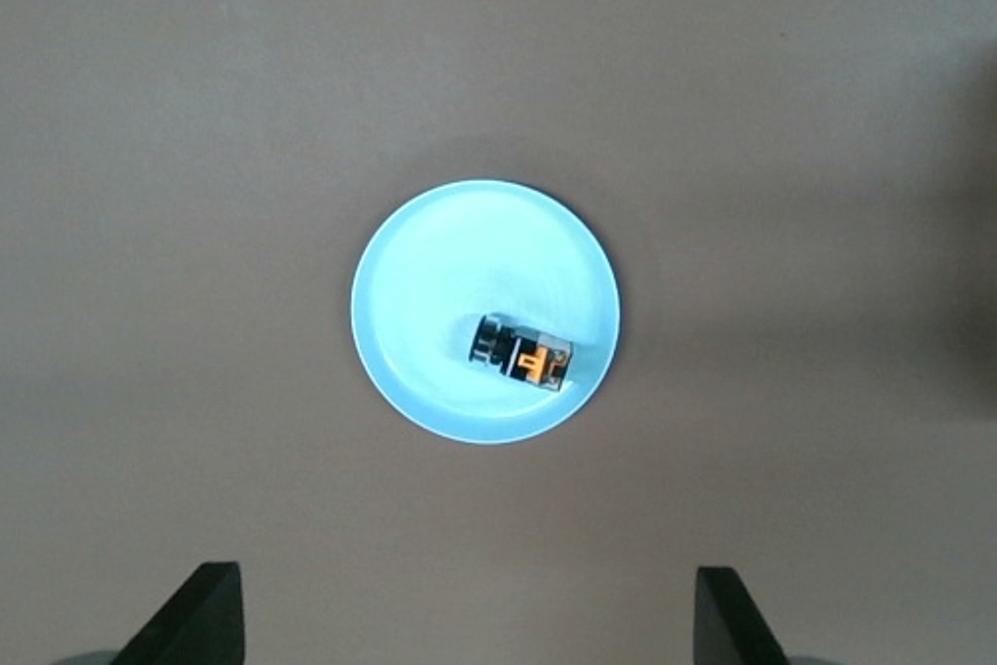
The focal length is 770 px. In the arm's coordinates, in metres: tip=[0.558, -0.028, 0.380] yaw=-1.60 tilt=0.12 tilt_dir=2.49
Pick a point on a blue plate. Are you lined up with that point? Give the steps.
Blue plate: at (473, 249)
Going straight down, the gripper lands at: (540, 306)
Gap right in the image ≈ -0.045 m
Gap up in the image ≈ 0.041 m
Image right, in the arm's axes = (cos(yaw), sin(yaw)) = (cos(-1.60), sin(-1.60)) = (-0.029, -1.000)
Image up, in the arm's axes = (-sin(yaw), cos(yaw)) = (1.000, -0.029)
Move = gap right · image right + gap up · image up = -0.045 · (-0.029, -1.000) + 0.041 · (1.000, -0.029) = (0.042, 0.044) m
Goal = tip + move = (0.558, -0.028) + (0.042, 0.044) = (0.600, 0.016) m
Distance to move = √(0.042² + 0.044²) = 0.061 m
Lined up (within 0.02 m)? 0.061 ≥ 0.02, so no
